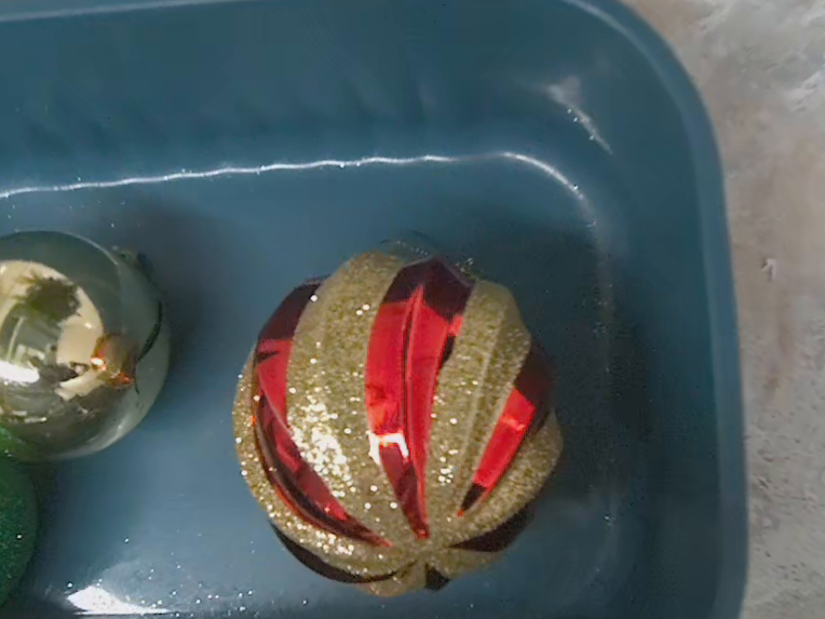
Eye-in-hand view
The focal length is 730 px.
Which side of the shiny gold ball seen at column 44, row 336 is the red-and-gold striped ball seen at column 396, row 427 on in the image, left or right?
right
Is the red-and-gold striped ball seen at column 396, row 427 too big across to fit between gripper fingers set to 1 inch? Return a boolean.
true
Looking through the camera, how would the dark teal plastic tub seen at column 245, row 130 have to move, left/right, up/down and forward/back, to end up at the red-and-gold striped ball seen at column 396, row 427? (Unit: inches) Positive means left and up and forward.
-2.0, -3.0, -2.6
